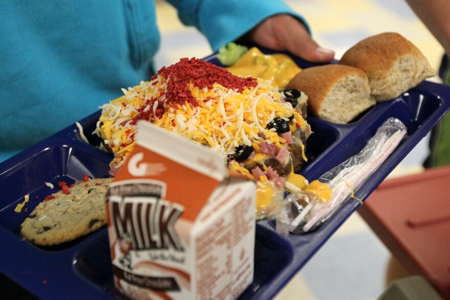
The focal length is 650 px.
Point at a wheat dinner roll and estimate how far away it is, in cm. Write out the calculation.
Position in the image: (389, 64)
Opposite edges: (346, 51), (434, 75)
Size in the image = √((434 − 346)² + (75 − 51)²) = 91 px
Physical size ≈ 8.0 cm
Depth = focal length × physical size / size in the image = 650 × 8.0 / 91 = 57.1 cm
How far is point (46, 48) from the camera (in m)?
0.54
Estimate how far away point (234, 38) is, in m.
0.64
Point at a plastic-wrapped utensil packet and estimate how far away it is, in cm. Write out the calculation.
Position in the image: (339, 183)
Opposite edges: (278, 233), (405, 127)
Size in the image = √((405 − 278)² + (233 − 127)²) = 165 px
Physical size ≈ 11.8 cm
Depth = focal length × physical size / size in the image = 650 × 11.8 / 165 = 46.5 cm
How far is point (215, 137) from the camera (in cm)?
46.6
